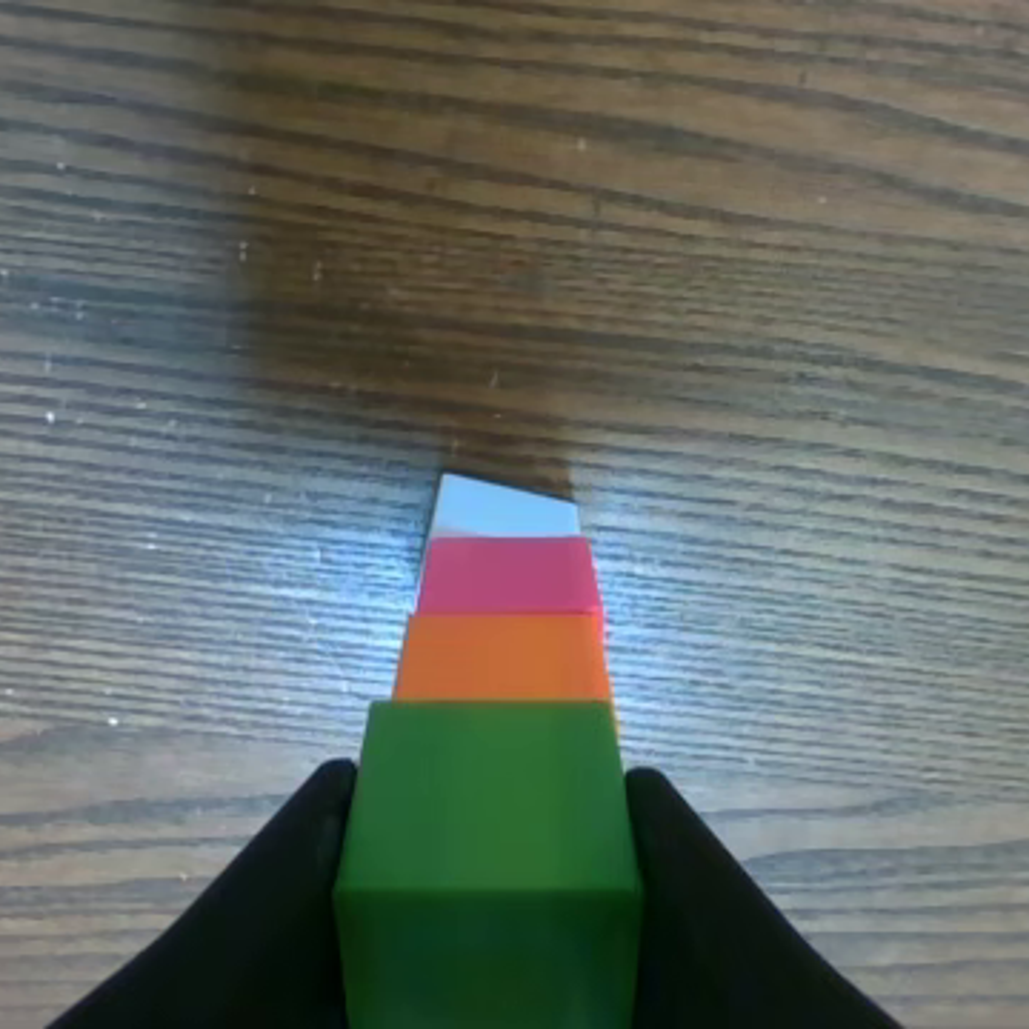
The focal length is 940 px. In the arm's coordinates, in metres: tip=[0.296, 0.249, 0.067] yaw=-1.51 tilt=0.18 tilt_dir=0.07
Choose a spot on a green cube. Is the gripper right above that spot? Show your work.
Green cube: at (487, 787)
Going straight down, the gripper lands at: (498, 811)
Offset right in the image ≈ 0.000 m
Offset up in the image ≈ 0.010 m
Image right, in the arm's axes = (cos(yaw), sin(yaw)) = (cos(-1.51), sin(-1.51)) = (0.061, -0.998)
Image up, in the arm's axes = (-sin(yaw), cos(yaw)) = (0.998, 0.061)
Move = offset right · image right + offset up · image up = 0.000 · (0.061, -0.998) + 0.010 · (0.998, 0.061) = (0.010, 0.001) m
Goal = tip + move = (0.296, 0.249) + (0.010, 0.001) = (0.306, 0.250) m
Distance to move = √(0.010² + 0.001²) = 0.010 m
Lined up (within 0.02 m)? 0.010 < 0.02, so yes
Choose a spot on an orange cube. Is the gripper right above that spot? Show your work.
Orange cube: at (501, 658)
Going straight down, the gripper lands at: (498, 811)
Offset right in the image ≈ 0.001 m
Offset up in the image ≈ 0.013 m
Image right, in the arm's axes = (cos(yaw), sin(yaw)) = (cos(-1.51), sin(-1.51)) = (0.061, -0.998)
Image up, in the arm's axes = (-sin(yaw), cos(yaw)) = (0.998, 0.061)
Move = offset right · image right + offset up · image up = 0.001 · (0.061, -0.998) + 0.013 · (0.998, 0.061) = (0.013, 0.000) m
Goal = tip + move = (0.296, 0.249) + (0.013, 0.000) = (0.309, 0.249) m
Distance to move = √(0.013² + 0.000²) = 0.013 m
Lined up (within 0.02 m)? 0.013 < 0.02, so yes
